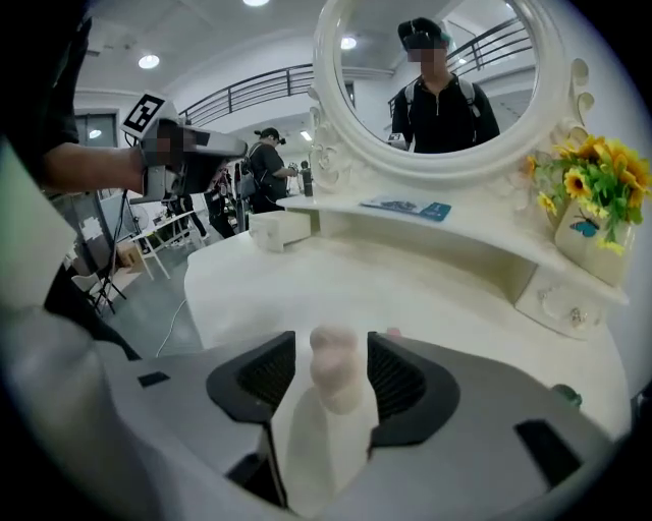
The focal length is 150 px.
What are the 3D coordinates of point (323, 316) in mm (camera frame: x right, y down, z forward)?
(-8, 68, 176)

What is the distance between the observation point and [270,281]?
0.246m

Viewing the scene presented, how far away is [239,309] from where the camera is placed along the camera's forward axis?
19.1cm

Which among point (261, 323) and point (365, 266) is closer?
point (261, 323)

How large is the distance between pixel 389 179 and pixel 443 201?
0.122m

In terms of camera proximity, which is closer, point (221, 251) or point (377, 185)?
point (377, 185)

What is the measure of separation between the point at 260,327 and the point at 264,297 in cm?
5.4

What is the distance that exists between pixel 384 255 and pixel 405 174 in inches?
6.65

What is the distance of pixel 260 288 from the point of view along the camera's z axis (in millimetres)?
229

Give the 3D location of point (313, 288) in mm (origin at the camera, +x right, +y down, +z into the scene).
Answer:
(-25, 43, 224)

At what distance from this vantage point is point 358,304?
0.189 m

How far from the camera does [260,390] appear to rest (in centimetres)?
6.5

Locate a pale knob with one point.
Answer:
(333,356)

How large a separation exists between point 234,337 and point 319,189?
433mm

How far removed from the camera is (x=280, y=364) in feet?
0.294

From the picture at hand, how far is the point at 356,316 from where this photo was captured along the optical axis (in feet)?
0.568

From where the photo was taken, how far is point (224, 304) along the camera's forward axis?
20.0cm
